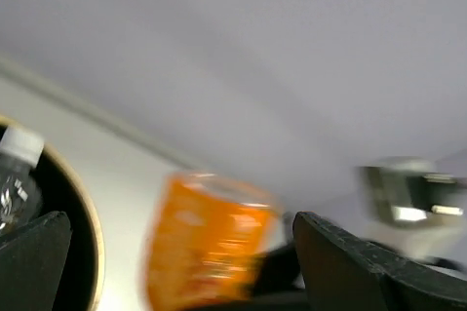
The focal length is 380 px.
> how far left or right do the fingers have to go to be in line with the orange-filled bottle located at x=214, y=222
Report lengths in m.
Right by 0.016 meters.
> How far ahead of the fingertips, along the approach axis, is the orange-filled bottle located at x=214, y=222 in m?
Roughly 0.023 meters.
